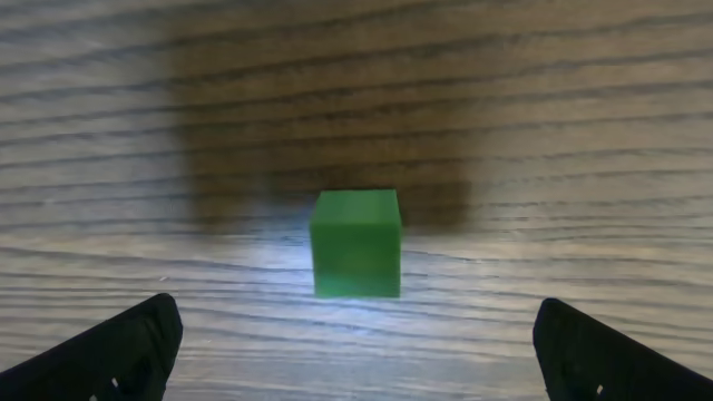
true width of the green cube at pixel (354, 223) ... 2.6 cm
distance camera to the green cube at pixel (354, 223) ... 10.3 cm
